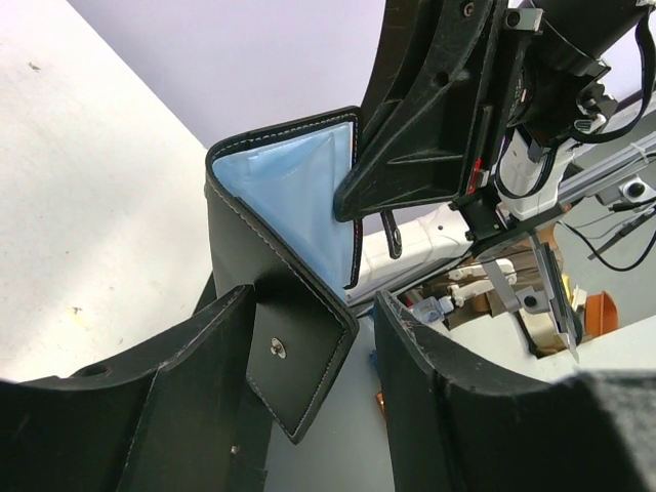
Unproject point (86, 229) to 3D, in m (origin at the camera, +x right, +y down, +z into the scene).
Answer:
(-0.252, -0.023, 0.421)

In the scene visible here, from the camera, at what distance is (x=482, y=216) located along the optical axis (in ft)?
1.70

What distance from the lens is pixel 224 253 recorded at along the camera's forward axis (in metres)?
0.15

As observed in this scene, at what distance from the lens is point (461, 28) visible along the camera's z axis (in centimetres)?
18.1

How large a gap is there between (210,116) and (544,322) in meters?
2.56

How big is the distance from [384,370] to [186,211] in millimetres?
513

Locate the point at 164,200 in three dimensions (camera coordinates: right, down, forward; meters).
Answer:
(-0.220, -0.069, 0.549)

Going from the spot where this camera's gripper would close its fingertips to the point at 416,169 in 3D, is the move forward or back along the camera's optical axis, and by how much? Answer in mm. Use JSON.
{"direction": "forward", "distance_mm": 63}

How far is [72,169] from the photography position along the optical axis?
1.456 feet

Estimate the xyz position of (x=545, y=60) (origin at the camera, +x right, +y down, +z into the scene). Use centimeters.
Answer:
(13.5, -11.6, 24.5)

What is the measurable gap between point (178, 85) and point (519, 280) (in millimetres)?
763

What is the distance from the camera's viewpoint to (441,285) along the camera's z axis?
1.52 metres

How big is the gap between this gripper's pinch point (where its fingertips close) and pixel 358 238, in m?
0.07

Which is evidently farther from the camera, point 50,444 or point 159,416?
point 159,416

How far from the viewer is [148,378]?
6.7 centimetres

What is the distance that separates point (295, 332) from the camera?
135 millimetres

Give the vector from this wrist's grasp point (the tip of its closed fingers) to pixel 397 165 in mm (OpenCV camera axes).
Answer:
(40, -59, 51)

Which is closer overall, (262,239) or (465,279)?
(262,239)

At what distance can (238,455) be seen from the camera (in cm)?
43.1

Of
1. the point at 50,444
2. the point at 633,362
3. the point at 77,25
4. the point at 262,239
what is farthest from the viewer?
the point at 633,362

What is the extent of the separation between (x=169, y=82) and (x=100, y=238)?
1.240 feet

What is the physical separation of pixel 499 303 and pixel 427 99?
1537mm

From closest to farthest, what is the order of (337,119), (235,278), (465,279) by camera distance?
(235,278), (337,119), (465,279)

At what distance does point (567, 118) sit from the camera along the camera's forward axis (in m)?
0.28

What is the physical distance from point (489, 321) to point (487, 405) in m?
2.99

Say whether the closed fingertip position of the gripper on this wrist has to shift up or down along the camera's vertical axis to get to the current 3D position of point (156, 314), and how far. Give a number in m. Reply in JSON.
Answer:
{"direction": "down", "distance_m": 0.053}

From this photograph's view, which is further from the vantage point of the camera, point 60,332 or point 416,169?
point 60,332
